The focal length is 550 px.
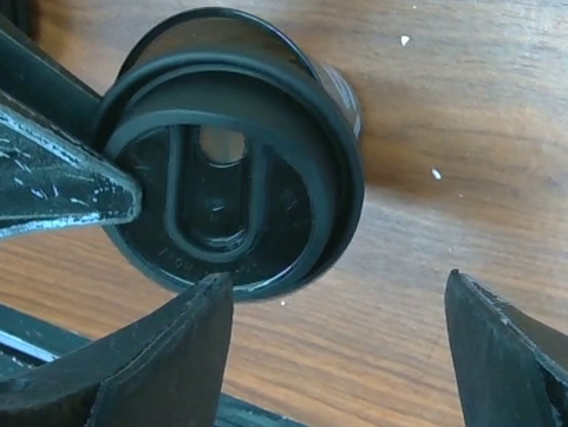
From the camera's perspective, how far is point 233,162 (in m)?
0.162

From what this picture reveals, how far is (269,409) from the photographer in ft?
1.062

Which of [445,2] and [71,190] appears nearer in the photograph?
[71,190]

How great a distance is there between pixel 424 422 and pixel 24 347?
0.279 meters

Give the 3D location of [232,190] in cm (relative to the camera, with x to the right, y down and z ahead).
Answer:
(-1.5, -0.7, 16.5)

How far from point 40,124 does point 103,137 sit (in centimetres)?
2.3

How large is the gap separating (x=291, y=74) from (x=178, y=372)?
0.084 m

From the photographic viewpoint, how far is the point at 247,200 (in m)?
0.160

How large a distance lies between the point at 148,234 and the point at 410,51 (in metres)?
0.152

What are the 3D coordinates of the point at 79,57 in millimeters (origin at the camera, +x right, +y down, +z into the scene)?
(-116, -89, 325)

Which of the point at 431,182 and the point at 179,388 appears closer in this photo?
the point at 179,388

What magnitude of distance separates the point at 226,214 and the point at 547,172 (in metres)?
0.155

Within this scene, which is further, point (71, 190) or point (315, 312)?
point (315, 312)

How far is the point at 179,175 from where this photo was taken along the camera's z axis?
6.36 inches

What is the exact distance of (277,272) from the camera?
0.166m

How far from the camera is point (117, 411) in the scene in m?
0.079

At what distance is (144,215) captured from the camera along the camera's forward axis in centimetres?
16.8

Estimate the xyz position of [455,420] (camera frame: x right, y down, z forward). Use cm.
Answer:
(9.0, 11.0, 27.9)

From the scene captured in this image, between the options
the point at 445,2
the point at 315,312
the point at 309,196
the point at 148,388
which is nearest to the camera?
the point at 148,388

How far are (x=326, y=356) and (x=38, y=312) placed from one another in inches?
8.05

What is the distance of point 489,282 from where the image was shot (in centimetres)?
25.7

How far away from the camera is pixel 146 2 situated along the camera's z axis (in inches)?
11.85

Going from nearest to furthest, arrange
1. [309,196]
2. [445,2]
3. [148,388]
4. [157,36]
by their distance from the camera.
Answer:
[148,388] → [309,196] → [157,36] → [445,2]
